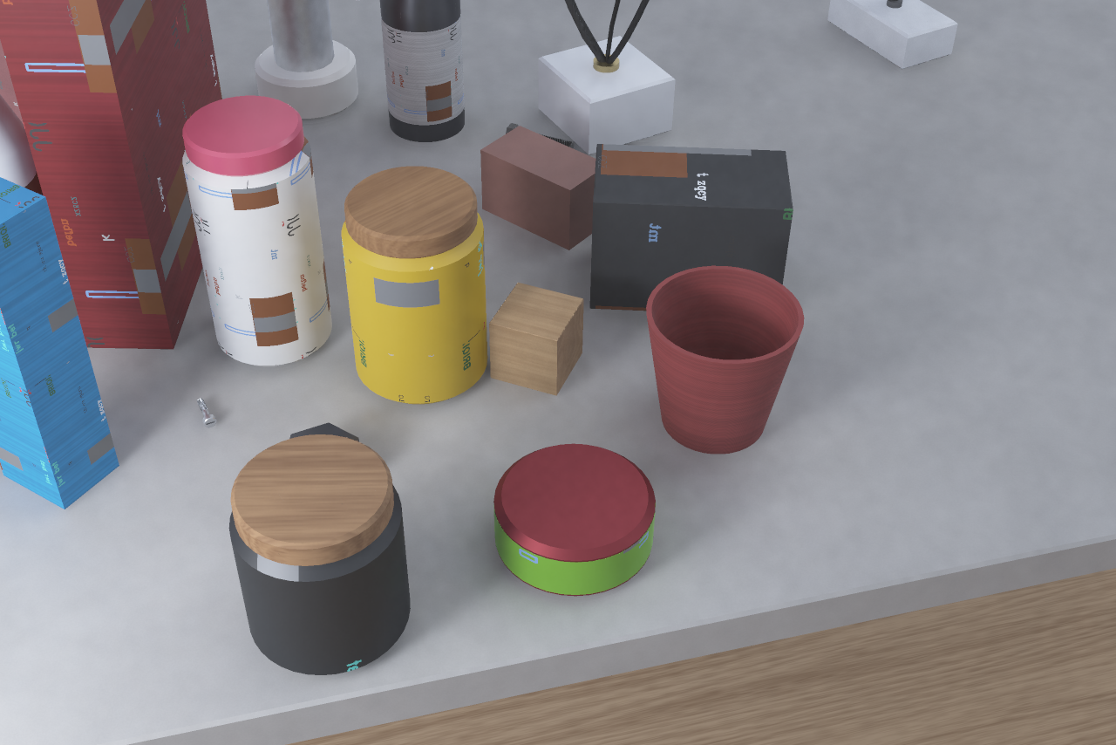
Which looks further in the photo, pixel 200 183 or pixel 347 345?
pixel 347 345

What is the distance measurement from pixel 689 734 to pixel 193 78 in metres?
1.020

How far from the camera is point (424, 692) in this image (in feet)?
2.262

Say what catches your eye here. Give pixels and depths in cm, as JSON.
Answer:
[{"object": "box", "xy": [683, 216], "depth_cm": 85.6}]

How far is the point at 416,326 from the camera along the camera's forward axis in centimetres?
78.9

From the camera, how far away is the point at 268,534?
0.628m

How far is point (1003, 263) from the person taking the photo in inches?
37.34

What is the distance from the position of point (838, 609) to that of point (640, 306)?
0.255 metres

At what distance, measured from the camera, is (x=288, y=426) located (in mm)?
820

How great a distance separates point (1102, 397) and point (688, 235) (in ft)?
0.883

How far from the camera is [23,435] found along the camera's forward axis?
742 millimetres

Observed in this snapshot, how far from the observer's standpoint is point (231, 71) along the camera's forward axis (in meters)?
1.140

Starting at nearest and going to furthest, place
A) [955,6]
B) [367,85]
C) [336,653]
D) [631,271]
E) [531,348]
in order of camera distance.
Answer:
[336,653] → [531,348] → [631,271] → [367,85] → [955,6]

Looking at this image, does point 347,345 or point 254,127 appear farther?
point 347,345

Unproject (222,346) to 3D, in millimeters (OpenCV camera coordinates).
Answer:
(-206, -16, 859)

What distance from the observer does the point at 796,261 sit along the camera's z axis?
949 millimetres

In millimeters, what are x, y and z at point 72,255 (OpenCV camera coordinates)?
(-287, -69, 825)

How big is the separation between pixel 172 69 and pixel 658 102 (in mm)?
368
